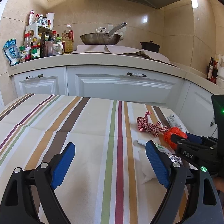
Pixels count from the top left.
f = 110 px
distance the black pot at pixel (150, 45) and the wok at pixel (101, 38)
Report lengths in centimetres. They're about 41.6 cm apart.
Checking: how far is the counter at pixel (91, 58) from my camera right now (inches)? Close to 19.0 in.
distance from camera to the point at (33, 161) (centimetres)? That's 15.0 cm.
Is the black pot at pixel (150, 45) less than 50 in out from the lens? Yes.
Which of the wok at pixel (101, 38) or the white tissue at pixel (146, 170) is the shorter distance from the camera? The white tissue, I think.
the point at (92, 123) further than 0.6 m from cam No.
